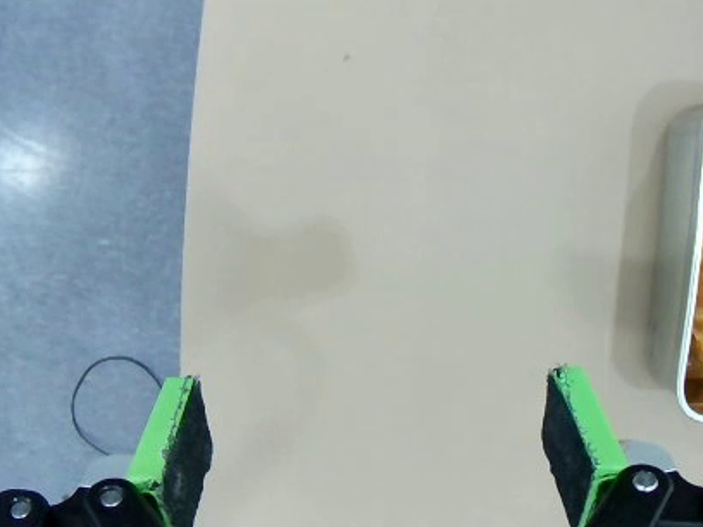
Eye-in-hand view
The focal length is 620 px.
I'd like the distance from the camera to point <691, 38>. 31.9 cm
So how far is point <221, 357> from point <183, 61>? 95.9 cm
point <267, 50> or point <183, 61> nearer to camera point <267, 50>
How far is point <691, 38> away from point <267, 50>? 24.9 cm
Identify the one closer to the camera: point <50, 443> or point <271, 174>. point <271, 174>
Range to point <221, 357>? 34.1 cm
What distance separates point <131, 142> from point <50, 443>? 71.5 cm
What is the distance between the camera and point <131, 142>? 117.5 cm
